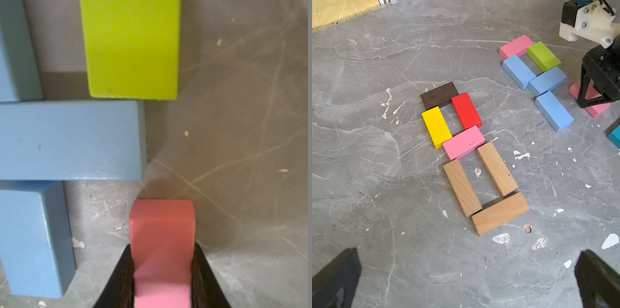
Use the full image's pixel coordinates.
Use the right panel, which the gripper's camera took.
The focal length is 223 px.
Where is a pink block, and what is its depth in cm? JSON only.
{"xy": [514, 45], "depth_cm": 41.6}
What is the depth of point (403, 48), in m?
0.45
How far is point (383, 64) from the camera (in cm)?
43.0
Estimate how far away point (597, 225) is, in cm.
29.0
